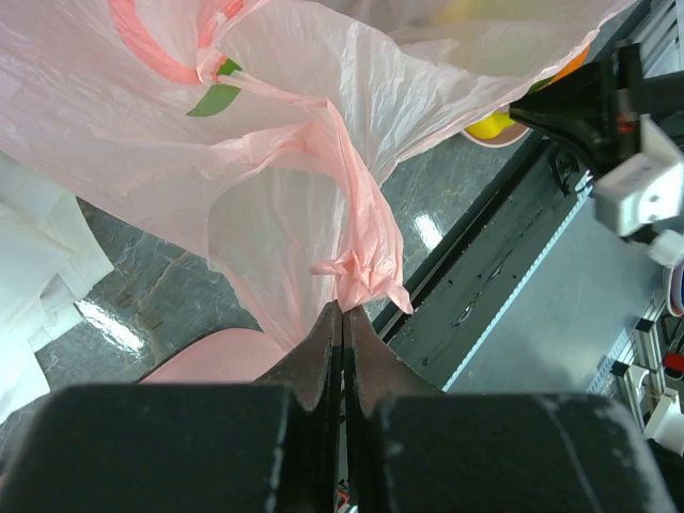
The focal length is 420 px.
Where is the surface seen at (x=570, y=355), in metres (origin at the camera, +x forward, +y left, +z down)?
(0.689, -0.368, 0.161)

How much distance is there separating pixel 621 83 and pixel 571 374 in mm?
537

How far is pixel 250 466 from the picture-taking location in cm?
3.0

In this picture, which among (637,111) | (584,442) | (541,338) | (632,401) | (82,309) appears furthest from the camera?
(632,401)

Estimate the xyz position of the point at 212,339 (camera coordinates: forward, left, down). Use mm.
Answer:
(314, 102, 61)

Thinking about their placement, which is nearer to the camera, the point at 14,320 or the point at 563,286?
the point at 14,320

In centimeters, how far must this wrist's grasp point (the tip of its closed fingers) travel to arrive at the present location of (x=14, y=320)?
20.5

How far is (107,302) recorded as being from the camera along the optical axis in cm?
27.5

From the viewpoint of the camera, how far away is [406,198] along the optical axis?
0.414 metres

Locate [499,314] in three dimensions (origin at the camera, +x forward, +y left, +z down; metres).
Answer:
(0.542, -0.197, 0.073)

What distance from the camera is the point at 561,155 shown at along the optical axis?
548 mm

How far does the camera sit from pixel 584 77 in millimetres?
345

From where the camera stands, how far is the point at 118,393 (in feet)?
0.108

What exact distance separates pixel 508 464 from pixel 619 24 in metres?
0.762

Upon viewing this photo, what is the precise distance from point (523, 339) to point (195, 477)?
62.5 centimetres

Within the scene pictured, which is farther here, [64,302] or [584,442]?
[64,302]

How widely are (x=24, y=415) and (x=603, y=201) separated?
0.400m

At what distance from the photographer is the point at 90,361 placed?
27.6cm

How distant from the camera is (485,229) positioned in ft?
1.623

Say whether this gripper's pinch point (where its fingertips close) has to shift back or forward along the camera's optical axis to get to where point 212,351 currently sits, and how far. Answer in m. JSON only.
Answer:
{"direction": "forward", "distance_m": 0.162}

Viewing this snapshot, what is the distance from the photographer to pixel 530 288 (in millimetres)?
575

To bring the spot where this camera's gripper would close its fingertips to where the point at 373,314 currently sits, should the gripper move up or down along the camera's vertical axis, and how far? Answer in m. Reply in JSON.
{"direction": "down", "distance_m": 0.037}

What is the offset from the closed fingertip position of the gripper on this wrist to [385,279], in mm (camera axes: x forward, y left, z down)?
(-5, -14, -11)

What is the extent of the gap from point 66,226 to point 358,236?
0.197 meters

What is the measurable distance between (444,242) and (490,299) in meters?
0.116

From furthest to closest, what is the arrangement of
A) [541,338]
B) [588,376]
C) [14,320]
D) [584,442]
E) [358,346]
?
[588,376], [541,338], [14,320], [358,346], [584,442]
